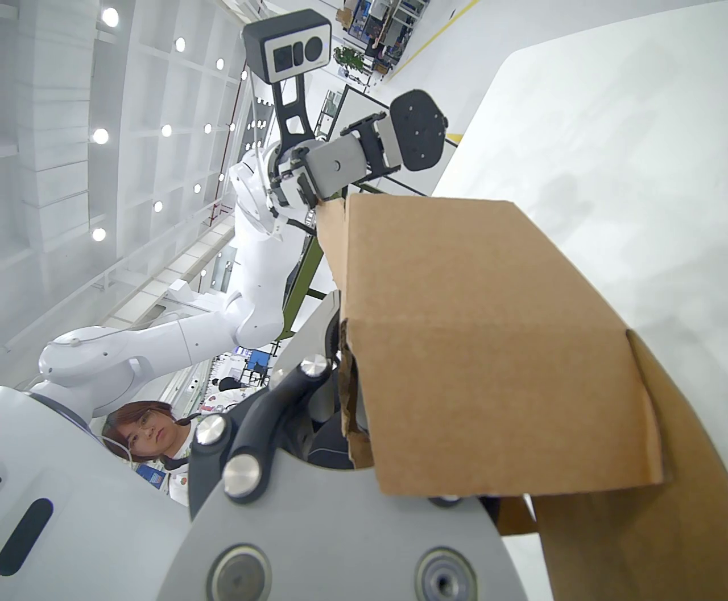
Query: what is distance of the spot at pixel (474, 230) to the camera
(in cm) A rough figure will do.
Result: 10 cm.
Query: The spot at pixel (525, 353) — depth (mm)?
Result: 68 mm.
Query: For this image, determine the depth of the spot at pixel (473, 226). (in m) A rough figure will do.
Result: 0.11 m.
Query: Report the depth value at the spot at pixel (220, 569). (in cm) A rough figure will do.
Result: 4 cm.
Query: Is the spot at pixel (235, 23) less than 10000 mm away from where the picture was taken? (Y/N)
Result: Y.
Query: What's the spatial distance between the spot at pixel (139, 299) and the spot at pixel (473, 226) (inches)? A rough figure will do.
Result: 258 in.
